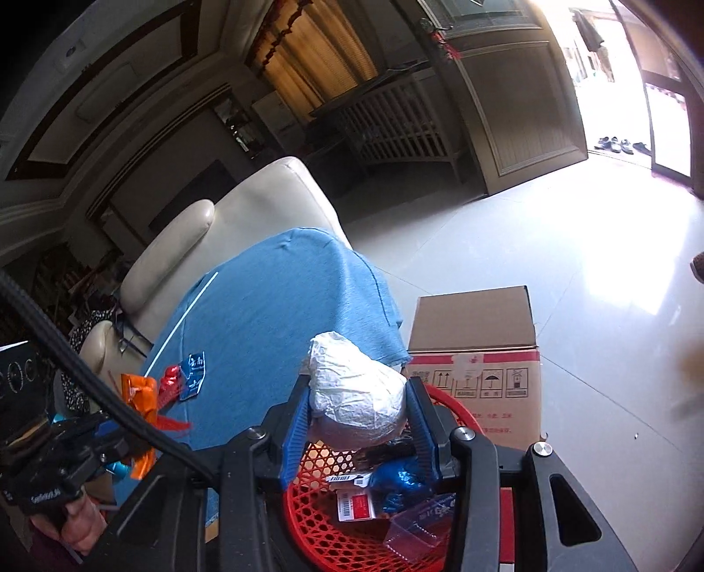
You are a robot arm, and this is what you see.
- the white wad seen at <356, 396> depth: 105 millimetres.
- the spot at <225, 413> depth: 343 millimetres.
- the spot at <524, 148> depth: 1169 millimetres.
